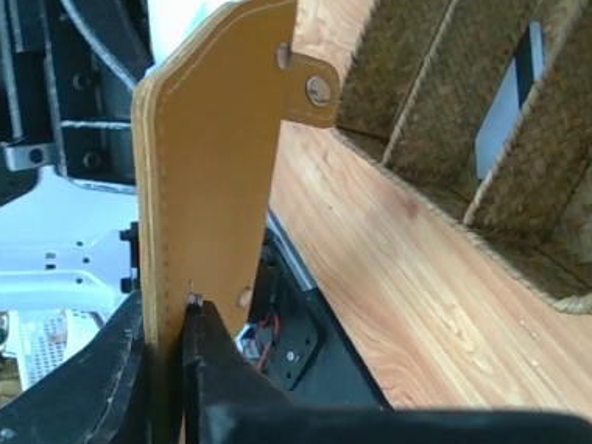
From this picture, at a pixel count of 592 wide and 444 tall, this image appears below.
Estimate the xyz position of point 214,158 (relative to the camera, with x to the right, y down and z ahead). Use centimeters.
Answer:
(-1.7, -1.3, 13.5)

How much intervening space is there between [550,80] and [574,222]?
8.4 cm

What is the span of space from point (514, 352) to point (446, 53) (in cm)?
17.9

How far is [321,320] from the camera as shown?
57.1cm

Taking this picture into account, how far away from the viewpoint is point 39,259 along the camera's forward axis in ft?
1.737

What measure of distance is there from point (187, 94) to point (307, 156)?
1.699ft

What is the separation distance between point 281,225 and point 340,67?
6.22 inches

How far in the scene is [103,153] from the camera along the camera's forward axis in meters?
0.250

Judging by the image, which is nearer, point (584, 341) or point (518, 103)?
point (584, 341)

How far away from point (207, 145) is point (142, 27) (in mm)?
117

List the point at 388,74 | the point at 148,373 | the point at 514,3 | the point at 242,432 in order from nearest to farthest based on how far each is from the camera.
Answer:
the point at 242,432, the point at 148,373, the point at 514,3, the point at 388,74

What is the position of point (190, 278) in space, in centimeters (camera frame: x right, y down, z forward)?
(-2.2, 1.1, 13.4)

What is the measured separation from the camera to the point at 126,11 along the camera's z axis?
0.757 ft

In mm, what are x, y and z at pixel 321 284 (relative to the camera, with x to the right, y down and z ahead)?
(20, 53, 583)

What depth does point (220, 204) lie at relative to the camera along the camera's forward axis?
0.466 ft

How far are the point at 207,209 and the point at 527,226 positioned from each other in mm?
283

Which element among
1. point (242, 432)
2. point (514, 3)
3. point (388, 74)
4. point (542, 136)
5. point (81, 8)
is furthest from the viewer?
point (388, 74)

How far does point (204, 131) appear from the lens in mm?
128

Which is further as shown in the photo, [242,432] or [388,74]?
[388,74]

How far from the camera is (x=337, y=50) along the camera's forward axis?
0.618 metres

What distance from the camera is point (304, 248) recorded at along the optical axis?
2.027 ft

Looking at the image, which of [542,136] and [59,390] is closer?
[59,390]

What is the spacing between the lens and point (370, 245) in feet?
1.752
